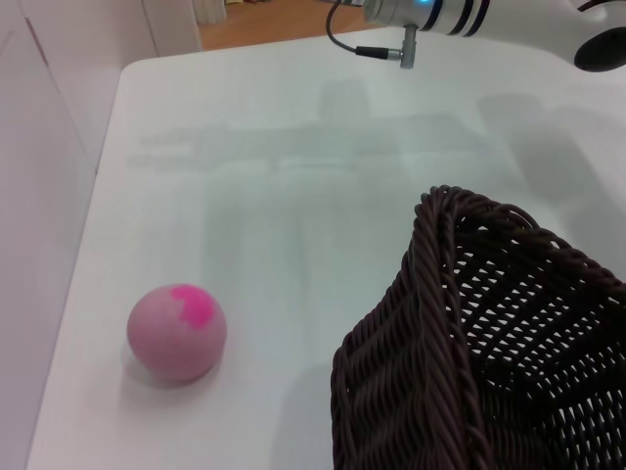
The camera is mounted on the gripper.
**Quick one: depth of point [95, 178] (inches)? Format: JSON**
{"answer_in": 23.3}

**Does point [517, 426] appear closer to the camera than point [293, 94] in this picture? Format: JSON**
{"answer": true}

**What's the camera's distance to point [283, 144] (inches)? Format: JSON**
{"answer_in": 24.3}

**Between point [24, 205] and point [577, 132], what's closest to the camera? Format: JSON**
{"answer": "point [24, 205]"}

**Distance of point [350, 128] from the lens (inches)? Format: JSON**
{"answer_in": 24.7}

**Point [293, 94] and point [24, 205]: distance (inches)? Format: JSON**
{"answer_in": 13.5}

